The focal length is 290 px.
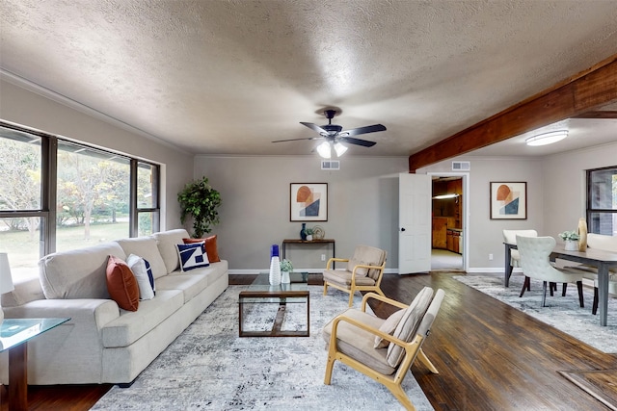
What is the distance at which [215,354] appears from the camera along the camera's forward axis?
2.64m

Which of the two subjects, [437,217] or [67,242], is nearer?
[67,242]

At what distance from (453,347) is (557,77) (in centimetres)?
253

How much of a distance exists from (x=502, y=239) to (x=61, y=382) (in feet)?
23.5

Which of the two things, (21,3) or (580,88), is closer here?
(21,3)

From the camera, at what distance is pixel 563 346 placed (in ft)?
9.29

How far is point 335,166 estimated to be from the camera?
234 inches

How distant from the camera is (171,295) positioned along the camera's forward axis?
2.90 metres

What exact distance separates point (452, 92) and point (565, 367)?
102 inches

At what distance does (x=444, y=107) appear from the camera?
2.99m

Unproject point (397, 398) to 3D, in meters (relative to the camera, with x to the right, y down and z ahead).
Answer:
(0.60, 1.30, 1.94)

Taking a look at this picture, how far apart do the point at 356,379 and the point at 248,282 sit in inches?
129

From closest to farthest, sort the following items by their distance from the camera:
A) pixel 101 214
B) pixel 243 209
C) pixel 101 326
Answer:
1. pixel 101 326
2. pixel 101 214
3. pixel 243 209

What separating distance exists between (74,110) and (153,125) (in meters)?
0.87

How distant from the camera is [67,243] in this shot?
10.1 feet

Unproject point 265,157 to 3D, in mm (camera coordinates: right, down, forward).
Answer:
(-880, -988, 5906)

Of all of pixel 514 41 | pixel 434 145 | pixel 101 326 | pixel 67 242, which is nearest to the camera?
pixel 514 41

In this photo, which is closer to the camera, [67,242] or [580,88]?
[580,88]

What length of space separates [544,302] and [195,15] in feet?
16.7

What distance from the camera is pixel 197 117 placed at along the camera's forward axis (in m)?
3.41

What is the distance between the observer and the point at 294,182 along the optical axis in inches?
233

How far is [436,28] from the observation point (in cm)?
165

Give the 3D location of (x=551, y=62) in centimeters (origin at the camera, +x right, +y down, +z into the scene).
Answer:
(173, -102, 204)
